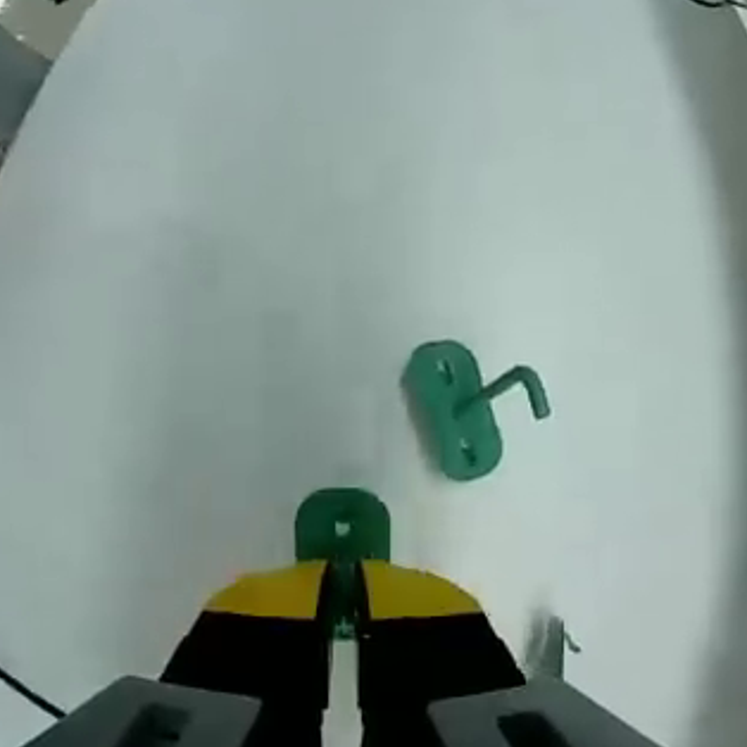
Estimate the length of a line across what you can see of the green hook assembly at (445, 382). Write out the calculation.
Real size ~ 3.8 cm
Edges: (414, 352), (500, 434)
Apparent size = sqrt((500 - 414)**2 + (434 - 352)**2) = 119 px
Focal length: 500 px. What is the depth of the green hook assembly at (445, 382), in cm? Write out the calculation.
Depth = focal length * real size / apparent size = 500 * 3.8 / 119 = 16.0 cm
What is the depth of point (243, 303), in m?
0.176
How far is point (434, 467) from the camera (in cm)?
15.3
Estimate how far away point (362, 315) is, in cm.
17.0
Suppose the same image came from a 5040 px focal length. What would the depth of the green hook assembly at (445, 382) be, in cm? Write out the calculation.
Depth = focal length * real size / apparent size = 5040 * 3.8 / 119 = 160.9 cm
